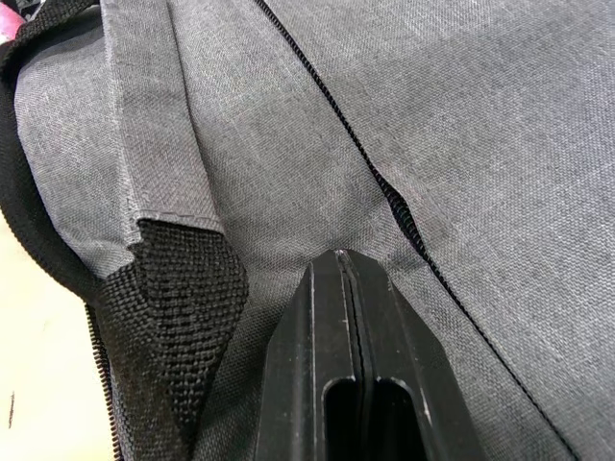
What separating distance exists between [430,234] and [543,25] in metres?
0.06

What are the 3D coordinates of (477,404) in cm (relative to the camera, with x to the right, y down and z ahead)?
(3.6, 3.7, 7.9)

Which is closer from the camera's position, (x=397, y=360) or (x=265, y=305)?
(x=397, y=360)

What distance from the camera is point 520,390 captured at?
0.257 feet

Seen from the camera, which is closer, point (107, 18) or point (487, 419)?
point (487, 419)

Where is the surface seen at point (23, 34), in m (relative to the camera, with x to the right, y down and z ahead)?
(-0.091, -0.062, 0.120)

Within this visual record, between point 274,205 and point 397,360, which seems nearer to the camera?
point 397,360

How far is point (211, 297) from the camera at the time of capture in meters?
0.07

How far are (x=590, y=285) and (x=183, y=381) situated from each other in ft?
0.28

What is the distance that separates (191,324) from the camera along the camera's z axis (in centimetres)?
7.1

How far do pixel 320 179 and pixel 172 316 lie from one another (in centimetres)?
5.1

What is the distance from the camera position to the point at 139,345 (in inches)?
2.72

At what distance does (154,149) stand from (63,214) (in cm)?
3.1

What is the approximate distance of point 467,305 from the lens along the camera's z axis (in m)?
0.09

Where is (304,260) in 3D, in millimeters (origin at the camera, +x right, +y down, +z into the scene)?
(-1, 8, 97)

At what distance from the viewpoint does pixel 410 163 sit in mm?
96

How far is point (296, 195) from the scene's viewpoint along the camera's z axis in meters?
0.10

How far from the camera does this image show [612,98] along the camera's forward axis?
88 mm

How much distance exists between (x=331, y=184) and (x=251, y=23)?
0.184ft

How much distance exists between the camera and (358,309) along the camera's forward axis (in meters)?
0.07

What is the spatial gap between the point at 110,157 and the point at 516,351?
105 millimetres
